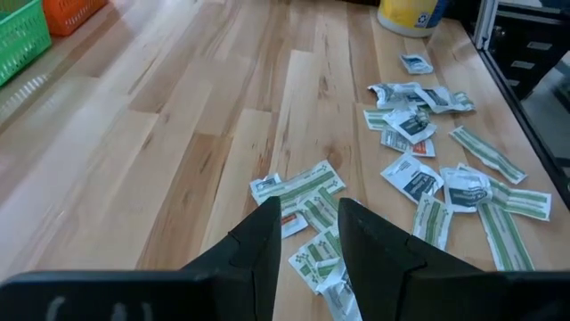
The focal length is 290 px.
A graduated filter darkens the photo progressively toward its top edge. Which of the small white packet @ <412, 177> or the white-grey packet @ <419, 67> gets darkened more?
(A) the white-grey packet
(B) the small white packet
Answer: A
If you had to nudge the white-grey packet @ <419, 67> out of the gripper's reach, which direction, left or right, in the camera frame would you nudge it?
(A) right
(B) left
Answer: A
